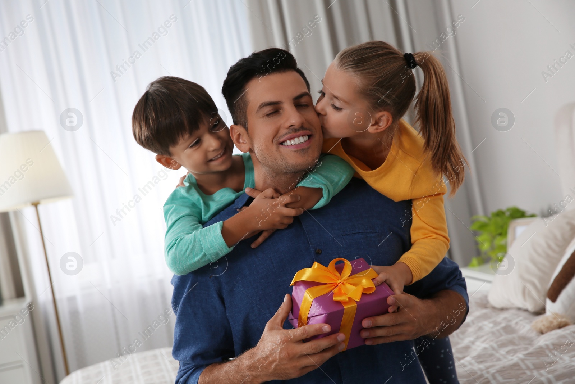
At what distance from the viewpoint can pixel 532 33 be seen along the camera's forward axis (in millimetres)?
2455

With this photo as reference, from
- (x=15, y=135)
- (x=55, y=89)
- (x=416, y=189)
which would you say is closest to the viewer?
(x=416, y=189)

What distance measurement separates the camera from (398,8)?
331 centimetres

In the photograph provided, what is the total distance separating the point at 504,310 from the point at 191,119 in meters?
1.65

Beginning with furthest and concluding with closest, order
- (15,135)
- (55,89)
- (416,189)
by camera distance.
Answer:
(55,89)
(15,135)
(416,189)

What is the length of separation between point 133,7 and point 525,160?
103 inches

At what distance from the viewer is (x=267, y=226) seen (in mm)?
967

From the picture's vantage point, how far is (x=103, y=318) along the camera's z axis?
3113 mm

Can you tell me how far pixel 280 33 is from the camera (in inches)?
127

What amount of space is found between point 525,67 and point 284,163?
2.12 meters

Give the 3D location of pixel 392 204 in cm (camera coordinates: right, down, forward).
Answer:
(24, 3, 107)

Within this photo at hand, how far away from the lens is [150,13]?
3.10 m

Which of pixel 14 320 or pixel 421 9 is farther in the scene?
pixel 421 9

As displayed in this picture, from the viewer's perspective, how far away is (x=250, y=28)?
319 centimetres

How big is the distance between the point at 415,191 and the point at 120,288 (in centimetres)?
258

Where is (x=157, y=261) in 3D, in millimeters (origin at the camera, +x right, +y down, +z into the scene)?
(-868, 464, 3184)

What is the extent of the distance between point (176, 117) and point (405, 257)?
2.05 feet

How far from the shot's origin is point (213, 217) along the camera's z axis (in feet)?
3.54

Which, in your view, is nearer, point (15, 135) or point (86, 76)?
point (15, 135)

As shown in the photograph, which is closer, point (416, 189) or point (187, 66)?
point (416, 189)

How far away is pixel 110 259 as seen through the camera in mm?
3109

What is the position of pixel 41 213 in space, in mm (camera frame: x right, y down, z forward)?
(-1554, 139, 3004)

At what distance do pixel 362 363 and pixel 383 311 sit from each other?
0.19 meters
